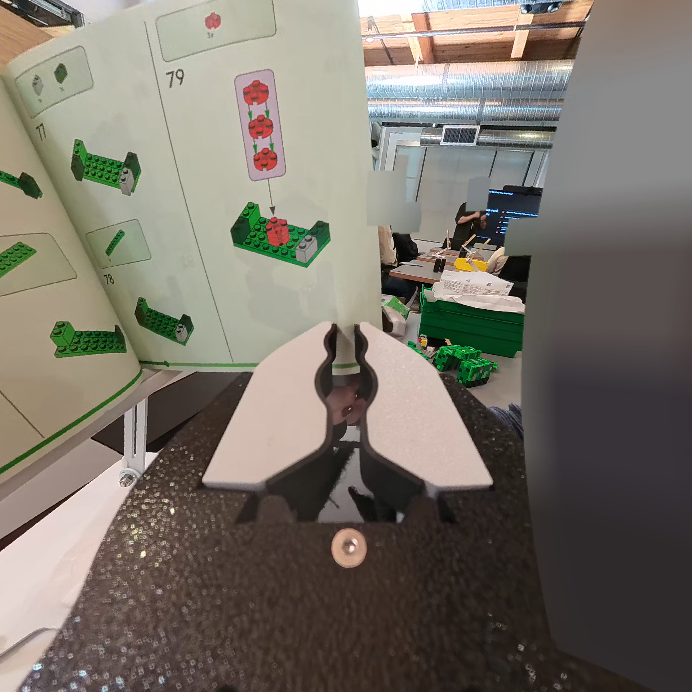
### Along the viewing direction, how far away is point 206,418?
7.9 centimetres

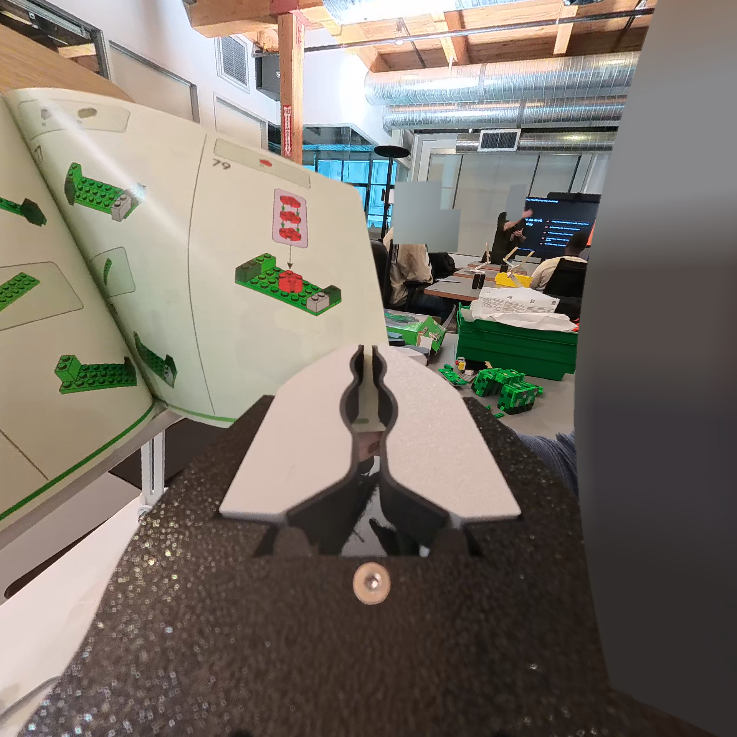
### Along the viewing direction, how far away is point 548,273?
293.0 centimetres

